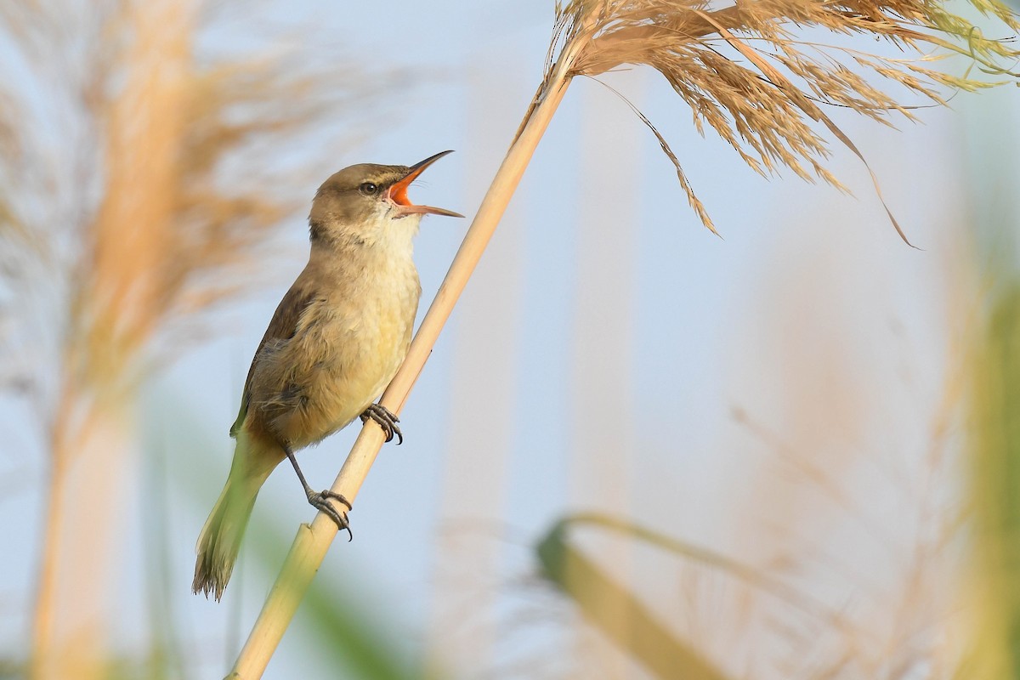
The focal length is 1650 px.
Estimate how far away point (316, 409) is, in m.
0.500
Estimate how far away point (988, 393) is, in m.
0.251
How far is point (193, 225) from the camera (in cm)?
46.8
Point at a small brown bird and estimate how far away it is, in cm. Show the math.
Pixel: (323, 347)
Edges: (213, 594), (437, 154)
Span in pixels = √((437 - 213)² + (594 - 154)²) = 494 px
Actual span ≈ 15.0 cm
Depth = focal length · actual span / span in pixels = 1650 · 15.0 / 494 = 50.1 cm
